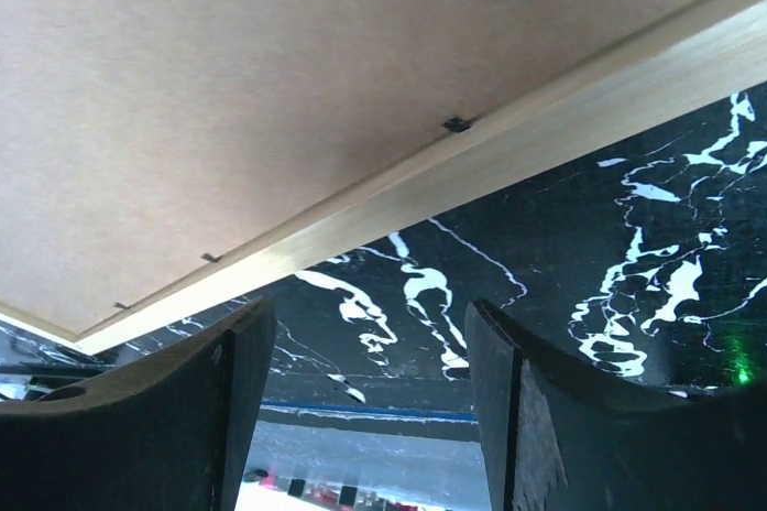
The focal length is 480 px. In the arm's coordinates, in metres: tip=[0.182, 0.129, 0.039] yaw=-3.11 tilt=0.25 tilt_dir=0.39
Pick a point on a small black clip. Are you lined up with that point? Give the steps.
Small black clip: at (455, 124)
Going straight down, the gripper lands at: (388, 235)
Error right in the picture ~ 0.018 m
Error up in the picture ~ 0.054 m
Picture right, in the arm's axes = (cos(yaw), sin(yaw)) = (cos(-3.11), sin(-3.11)) = (-1.000, -0.032)
Picture up, in the arm's axes = (-sin(yaw), cos(yaw)) = (0.032, -1.000)
Move = error right * picture right + error up * picture up = 0.018 * (-1.000, -0.032) + 0.054 * (0.032, -1.000) = (-0.016, -0.055) m
Goal = tip + move = (0.182, 0.129) + (-0.016, -0.055) = (0.166, 0.074) m
Length of the move = sqrt((-0.016)**2 + (-0.055)**2) = 0.057 m
Lined up (within 0.02 m)? 0.057 >= 0.02, so no
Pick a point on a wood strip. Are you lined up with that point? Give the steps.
Wood strip: at (759, 26)
Going straight down, the gripper lands at: (388, 235)
Error right in the picture ~ 0.069 m
Error up in the picture ~ 0.087 m
Picture right, in the arm's axes = (cos(yaw), sin(yaw)) = (cos(-3.11), sin(-3.11)) = (-1.000, -0.032)
Picture up, in the arm's axes = (-sin(yaw), cos(yaw)) = (0.032, -1.000)
Move = error right * picture right + error up * picture up = 0.069 * (-1.000, -0.032) + 0.087 * (0.032, -1.000) = (-0.066, -0.089) m
Goal = tip + move = (0.182, 0.129) + (-0.066, -0.089) = (0.116, 0.040) m
Length of the move = sqrt((-0.066)**2 + (-0.089)**2) = 0.111 m
Lined up (within 0.02 m)? 0.111 >= 0.02, so no
